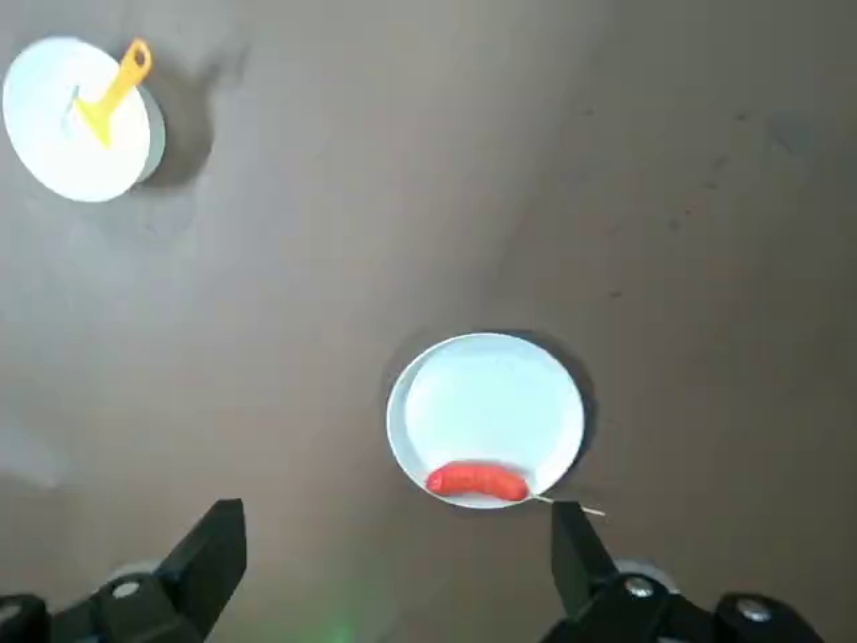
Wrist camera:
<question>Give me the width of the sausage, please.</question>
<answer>about 3.0 cm</answer>
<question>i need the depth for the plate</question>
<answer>about 49.6 cm</answer>
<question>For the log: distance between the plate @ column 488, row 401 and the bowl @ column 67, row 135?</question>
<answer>about 44.0 cm</answer>
